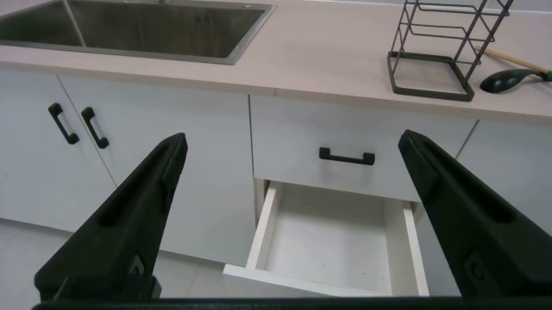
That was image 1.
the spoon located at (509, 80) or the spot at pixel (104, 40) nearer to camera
spoon located at (509, 80)
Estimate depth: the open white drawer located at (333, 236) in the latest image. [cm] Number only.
73
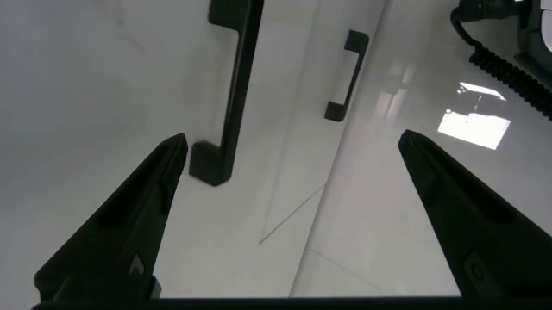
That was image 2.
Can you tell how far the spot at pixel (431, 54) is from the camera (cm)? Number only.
44
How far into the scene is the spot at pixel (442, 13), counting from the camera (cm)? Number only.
42
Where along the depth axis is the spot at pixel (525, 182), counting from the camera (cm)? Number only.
45
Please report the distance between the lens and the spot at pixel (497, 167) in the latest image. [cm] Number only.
45
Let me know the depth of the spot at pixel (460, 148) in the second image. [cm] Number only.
47
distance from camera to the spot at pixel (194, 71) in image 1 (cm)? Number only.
50
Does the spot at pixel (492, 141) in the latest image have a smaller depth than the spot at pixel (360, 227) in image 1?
yes
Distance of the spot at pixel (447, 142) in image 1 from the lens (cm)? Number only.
49
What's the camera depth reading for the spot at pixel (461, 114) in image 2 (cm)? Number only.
45
